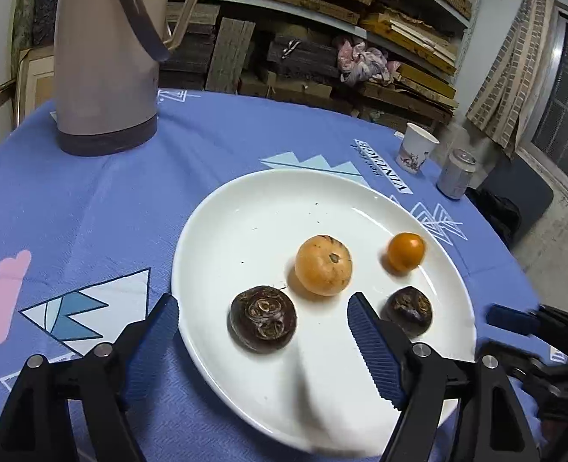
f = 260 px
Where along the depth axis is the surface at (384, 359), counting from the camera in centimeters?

Estimated at 7.9 cm.

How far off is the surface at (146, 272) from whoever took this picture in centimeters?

I'd say 17.7 cm.

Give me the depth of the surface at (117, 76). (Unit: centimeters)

Around 21.4 cm.

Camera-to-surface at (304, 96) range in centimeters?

Depth: 123.7 cm.

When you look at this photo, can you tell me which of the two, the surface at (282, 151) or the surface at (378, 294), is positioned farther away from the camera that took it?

The surface at (282, 151) is the farther one.

